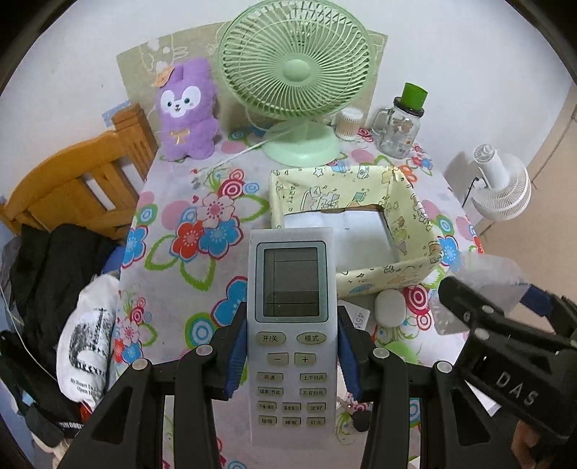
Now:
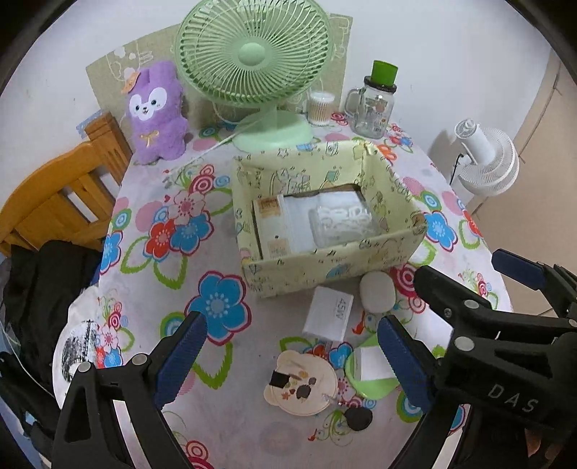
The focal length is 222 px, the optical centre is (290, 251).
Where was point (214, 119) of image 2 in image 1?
[243, 123]
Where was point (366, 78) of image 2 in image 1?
[396, 99]
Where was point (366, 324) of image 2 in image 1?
[377, 337]
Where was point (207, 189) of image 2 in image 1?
[236, 194]
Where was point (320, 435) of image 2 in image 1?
[327, 434]
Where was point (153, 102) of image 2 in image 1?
[187, 100]
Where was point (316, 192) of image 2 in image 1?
[342, 209]
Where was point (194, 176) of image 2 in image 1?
[223, 179]
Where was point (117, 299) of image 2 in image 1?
[140, 294]
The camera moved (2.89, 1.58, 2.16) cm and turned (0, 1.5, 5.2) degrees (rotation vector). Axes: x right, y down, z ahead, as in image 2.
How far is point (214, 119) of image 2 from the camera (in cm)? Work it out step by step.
In image 1: (243, 123)
Lens distortion: too large to triangulate
Depth: about 44.2 cm
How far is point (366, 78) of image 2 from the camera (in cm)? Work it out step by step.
In image 1: (396, 99)
Lens distortion: too large to triangulate
Depth: about 33.3 cm
